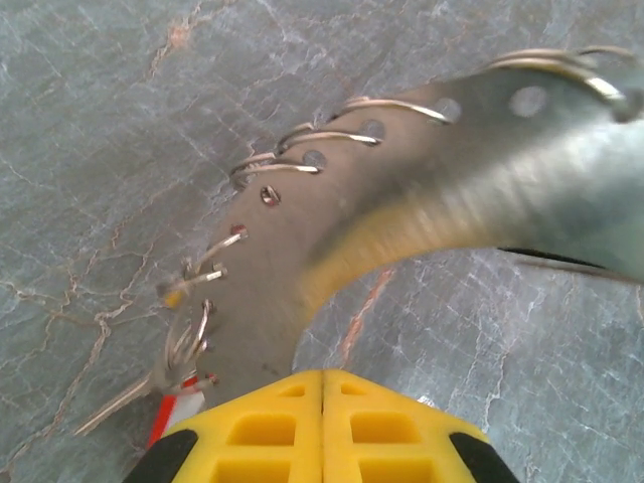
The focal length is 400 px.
<question>Give the depth of pixel x=134, y=61 relative to the camera.
A. 19.5 centimeters
B. 138.8 centimeters
C. 37.6 centimeters
D. 72.2 centimeters</question>
<answer>A.</answer>
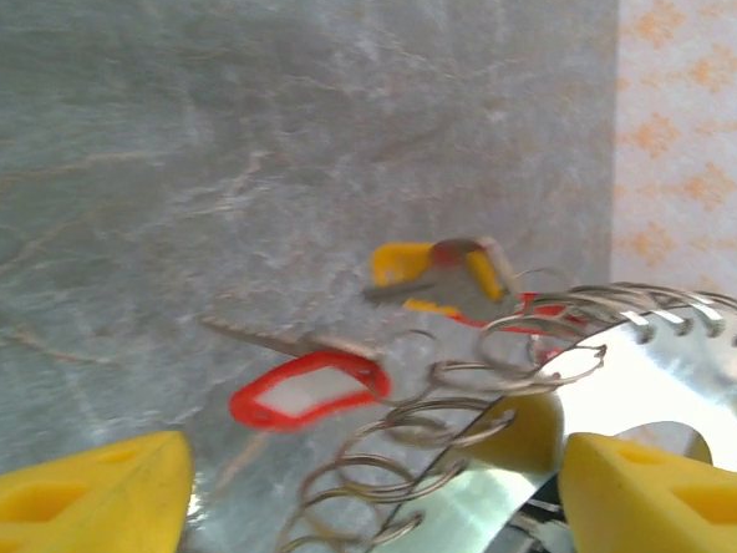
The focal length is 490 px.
<question>Give the depth of pixel x=233, y=450 relative to the camera.
A. 25.5 centimeters
B. 17.3 centimeters</question>
<answer>B.</answer>
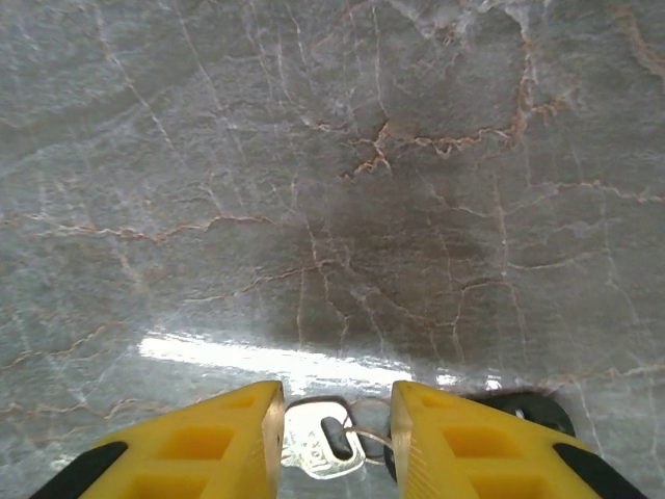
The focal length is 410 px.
<question>Give the depth of pixel x=472, y=352 relative to the camera.
A. 16.6 centimeters
B. 10.4 centimeters
C. 6.5 centimeters
D. 26.5 centimeters</question>
<answer>B.</answer>
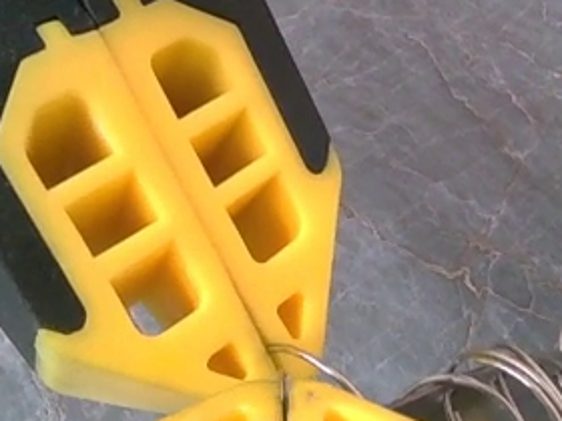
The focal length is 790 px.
<question>Give the depth of pixel x=306, y=25 relative to the camera.
A. 42.8 centimeters
B. 77.2 centimeters
C. 139.3 centimeters
D. 251.2 centimeters</question>
<answer>A.</answer>
